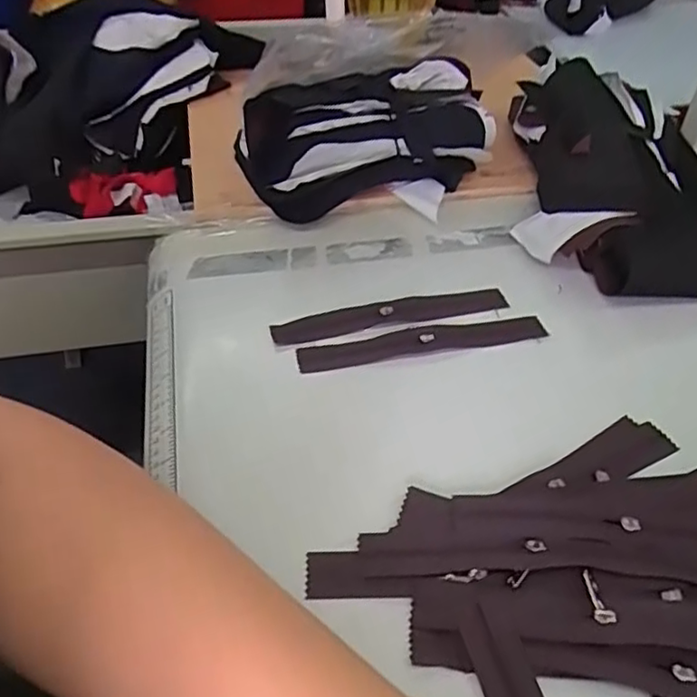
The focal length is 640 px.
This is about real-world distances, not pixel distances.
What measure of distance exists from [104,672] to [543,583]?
0.210m

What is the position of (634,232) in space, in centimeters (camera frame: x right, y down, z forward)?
(22.3, -9.1, 49.5)

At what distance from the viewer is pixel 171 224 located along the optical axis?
570 millimetres

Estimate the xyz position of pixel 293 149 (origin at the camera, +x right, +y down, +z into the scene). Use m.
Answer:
(-0.047, -0.170, 0.543)

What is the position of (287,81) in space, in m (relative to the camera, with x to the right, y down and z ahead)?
(-0.058, -0.253, 0.604)

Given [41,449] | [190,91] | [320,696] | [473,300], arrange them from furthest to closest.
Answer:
[190,91], [473,300], [41,449], [320,696]

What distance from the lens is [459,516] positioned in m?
0.354

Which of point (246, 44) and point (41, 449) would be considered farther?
point (246, 44)

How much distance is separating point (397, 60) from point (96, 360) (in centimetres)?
43.4

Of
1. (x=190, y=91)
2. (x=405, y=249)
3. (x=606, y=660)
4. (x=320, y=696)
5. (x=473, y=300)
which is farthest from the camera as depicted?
(x=190, y=91)

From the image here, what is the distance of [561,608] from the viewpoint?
31.6 cm

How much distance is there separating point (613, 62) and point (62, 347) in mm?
918

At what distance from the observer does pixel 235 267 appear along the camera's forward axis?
544 mm

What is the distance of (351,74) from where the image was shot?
59.7 cm

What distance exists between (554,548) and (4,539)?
0.259 m

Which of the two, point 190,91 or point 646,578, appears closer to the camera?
point 646,578

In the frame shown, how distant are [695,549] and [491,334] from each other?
0.197m

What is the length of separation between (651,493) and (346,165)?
36.2 centimetres

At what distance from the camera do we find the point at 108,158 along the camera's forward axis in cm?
77.8

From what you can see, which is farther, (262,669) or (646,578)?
(646,578)

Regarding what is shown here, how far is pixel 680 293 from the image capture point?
495 millimetres

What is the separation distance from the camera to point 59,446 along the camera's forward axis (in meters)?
0.271

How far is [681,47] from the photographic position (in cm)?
108.6
